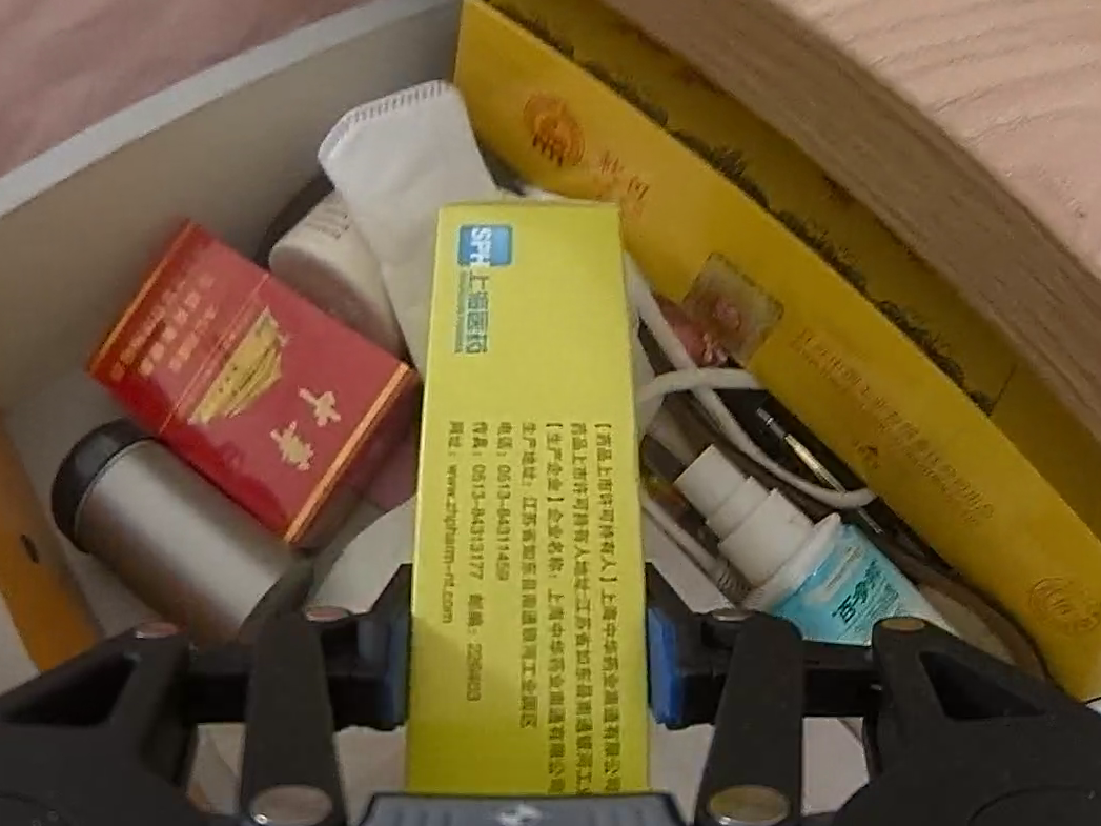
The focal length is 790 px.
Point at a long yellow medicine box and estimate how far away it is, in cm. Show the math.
Location: (526, 437)
Edge pixels: (416, 497), (640, 497)
Span in pixels = 640 - 416 = 224 px
Physical span ~ 3.6 cm
Distance = focal length * physical span / span in pixels = 790 * 3.6 / 224 = 12.7 cm
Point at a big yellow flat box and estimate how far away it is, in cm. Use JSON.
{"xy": [824, 354], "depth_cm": 19.5}
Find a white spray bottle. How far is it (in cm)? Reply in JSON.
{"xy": [781, 534], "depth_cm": 20.0}
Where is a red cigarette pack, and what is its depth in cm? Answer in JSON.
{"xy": [252, 374], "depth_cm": 20.2}
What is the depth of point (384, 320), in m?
0.216
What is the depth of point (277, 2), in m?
0.307
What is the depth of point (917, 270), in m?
0.183
